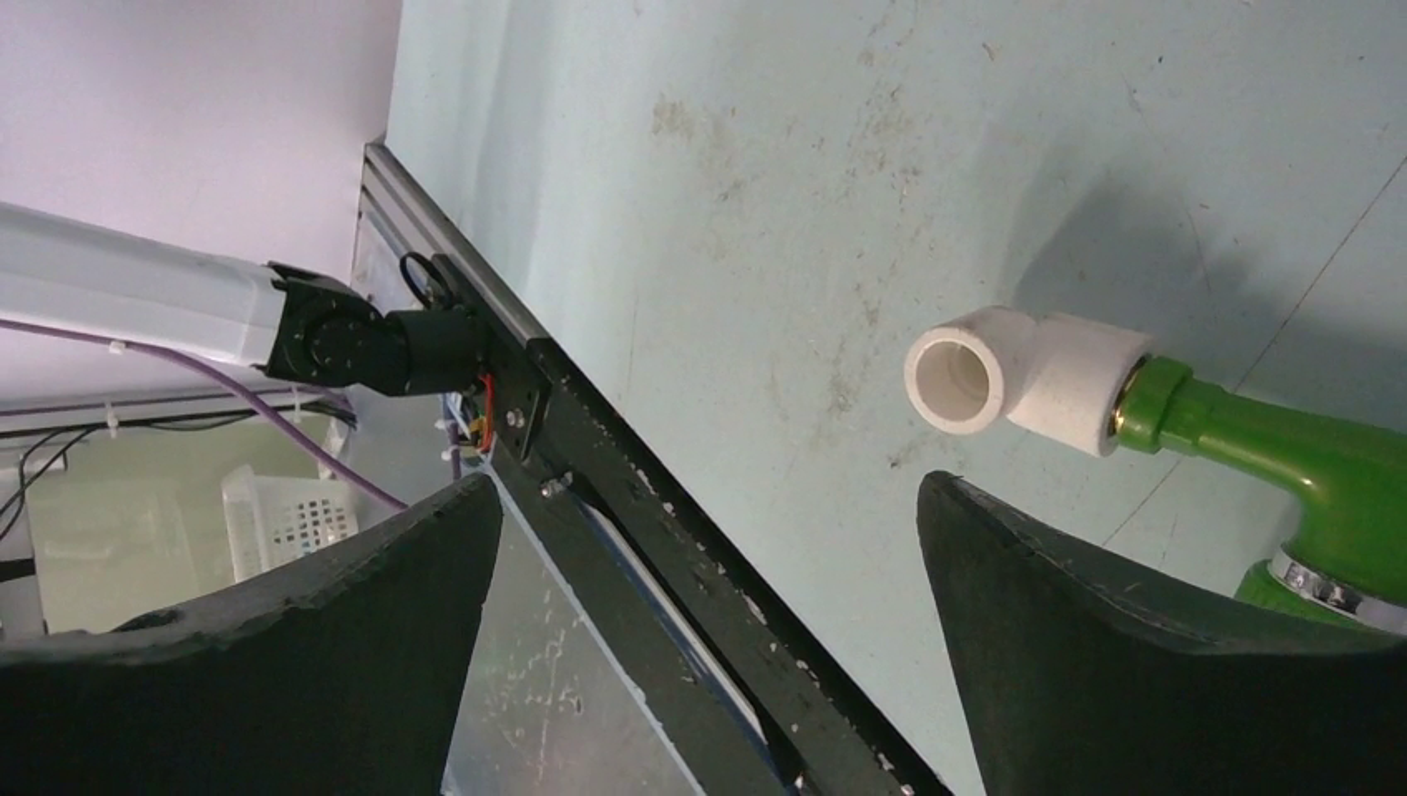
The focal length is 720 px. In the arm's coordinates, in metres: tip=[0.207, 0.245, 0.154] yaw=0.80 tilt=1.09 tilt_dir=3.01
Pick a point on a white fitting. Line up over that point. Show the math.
White fitting: pixel (1022, 368)
Where the gripper would land: (957, 437)
Offset right in the picture ≈ 0.016 m
Offset up in the picture ≈ 0.021 m
Picture right, in the arm's axes = (cos(yaw), sin(yaw)) = (cos(0.80), sin(0.80)) = (0.697, 0.717)
Picture up, in the arm's axes = (-sin(yaw), cos(yaw)) = (-0.717, 0.697)
Move = offset right × picture right + offset up × picture up = 0.016 × (0.697, 0.717) + 0.021 × (-0.717, 0.697) = (-0.004, 0.026) m
New position = tip + move = (0.207, 0.245) + (-0.004, 0.026) = (0.203, 0.271) m
Length of the move = √((-0.004)² + 0.026²) = 0.026 m
Lined up already (within 0.02 m)? 0.026 ≥ 0.02, so no
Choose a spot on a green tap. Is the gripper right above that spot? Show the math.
Green tap: pixel (1331, 460)
Where the gripper would land: (957, 437)
Offset right in the picture ≈ 0.083 m
Offset up in the picture ≈ 0.002 m
Picture right, in the arm's axes = (cos(yaw), sin(yaw)) = (cos(0.80), sin(0.80)) = (0.697, 0.717)
Picture up, in the arm's axes = (-sin(yaw), cos(yaw)) = (-0.717, 0.697)
Move = offset right × picture right + offset up × picture up = 0.083 × (0.697, 0.717) + 0.002 × (-0.717, 0.697) = (0.056, 0.061) m
New position = tip + move = (0.207, 0.245) + (0.056, 0.061) = (0.263, 0.306) m
Length of the move = √(0.056² + 0.061²) = 0.083 m
Lined up (within 0.02 m)? 0.083 ≥ 0.02, so no
